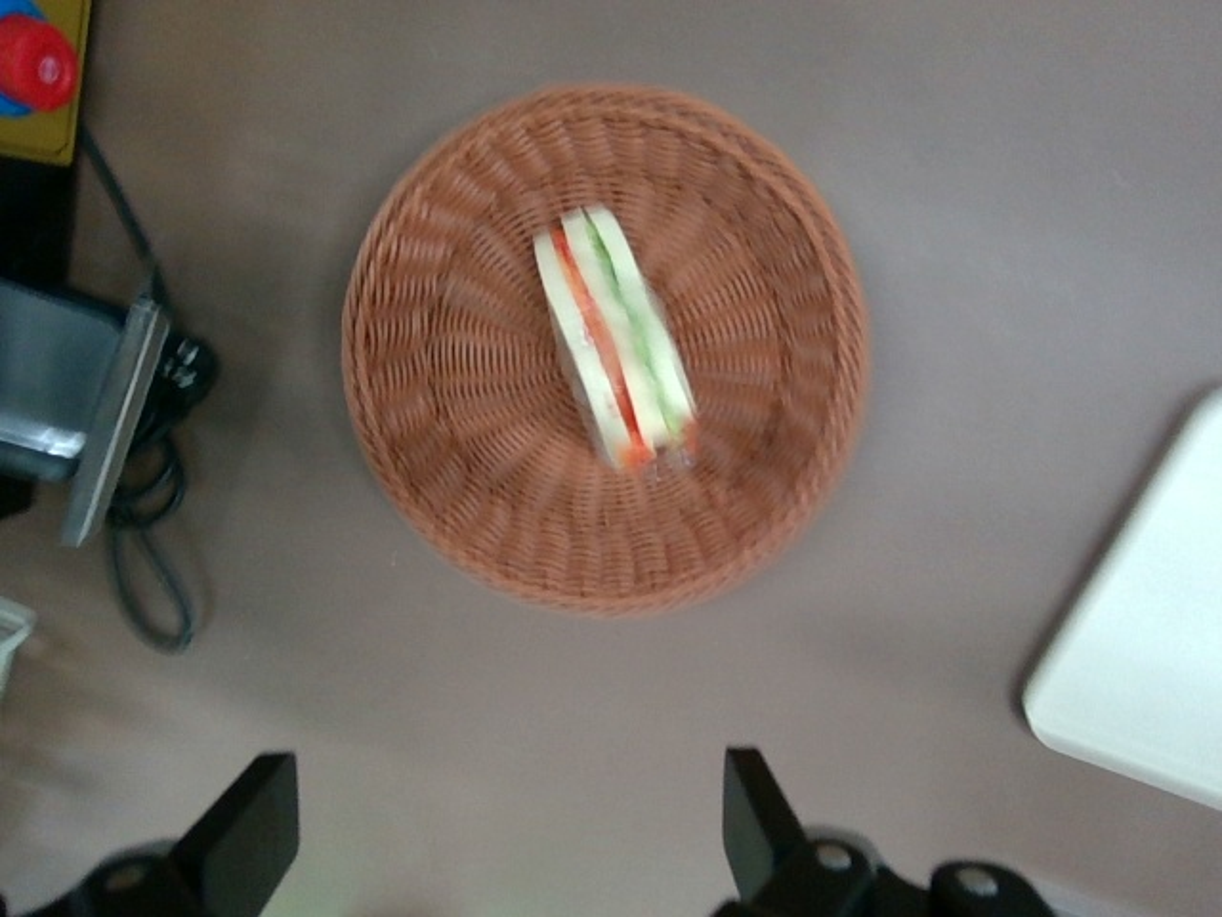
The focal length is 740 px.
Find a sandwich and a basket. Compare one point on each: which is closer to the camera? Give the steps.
Sandwich: at (615, 341), depth ≈ 36.7 cm
Basket: at (451, 404), depth ≈ 46.1 cm
Depths: 36.7 < 46.1
Answer: sandwich
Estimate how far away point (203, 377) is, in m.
0.451
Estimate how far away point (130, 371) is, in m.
0.403
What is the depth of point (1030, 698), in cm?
50.6
